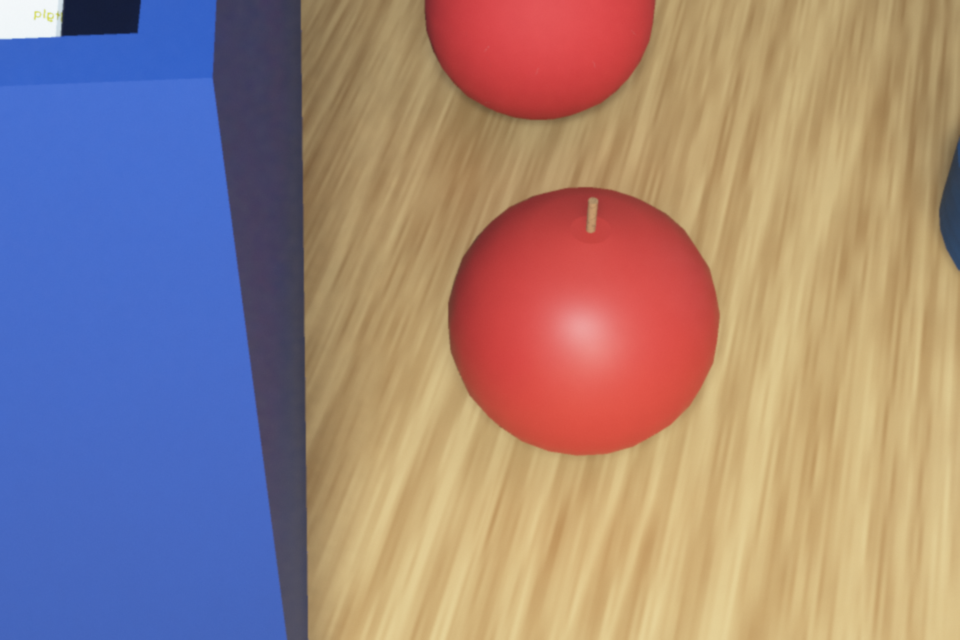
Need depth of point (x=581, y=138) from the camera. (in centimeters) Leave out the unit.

55.8

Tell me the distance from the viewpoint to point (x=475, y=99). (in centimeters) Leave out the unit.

54.8

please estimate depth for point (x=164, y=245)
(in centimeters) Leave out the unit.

24.8

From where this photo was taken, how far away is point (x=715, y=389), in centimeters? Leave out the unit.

48.0

